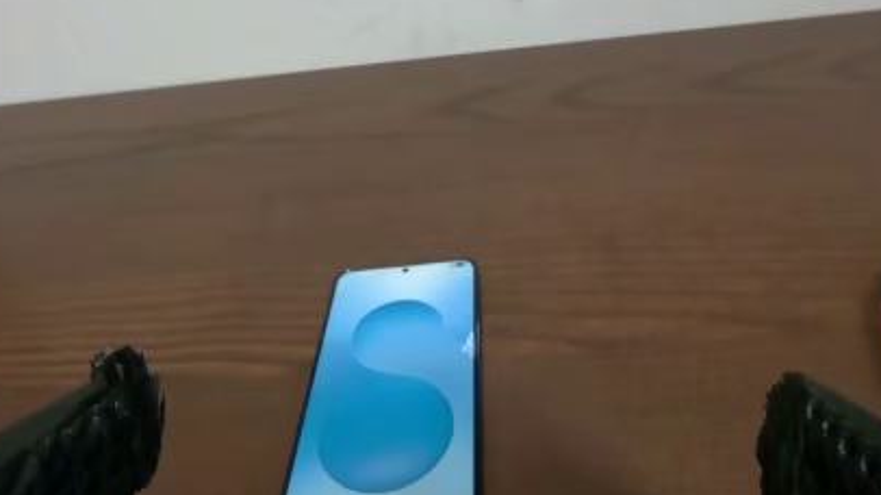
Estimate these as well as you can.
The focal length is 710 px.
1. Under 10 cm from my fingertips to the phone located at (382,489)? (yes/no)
no
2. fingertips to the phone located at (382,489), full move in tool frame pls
2.7 cm left; 14.8 cm down; 10.9 cm forward
